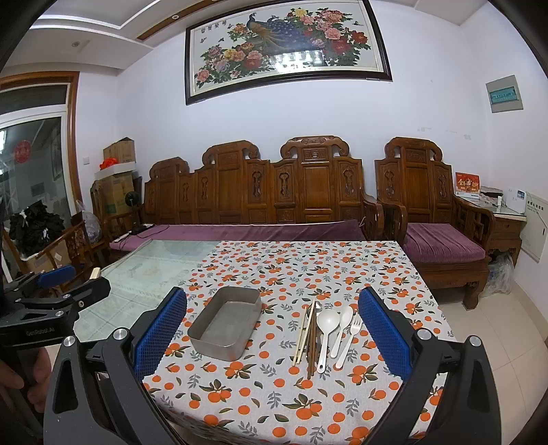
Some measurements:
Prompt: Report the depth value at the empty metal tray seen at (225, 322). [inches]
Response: 19.6 inches

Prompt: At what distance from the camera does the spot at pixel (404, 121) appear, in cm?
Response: 124.4 centimeters

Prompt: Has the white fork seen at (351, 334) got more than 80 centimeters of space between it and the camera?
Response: No

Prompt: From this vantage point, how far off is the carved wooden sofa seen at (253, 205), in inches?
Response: 65.5 inches

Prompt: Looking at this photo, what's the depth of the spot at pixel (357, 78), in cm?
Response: 122.6 centimeters

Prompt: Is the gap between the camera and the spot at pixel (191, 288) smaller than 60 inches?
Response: Yes

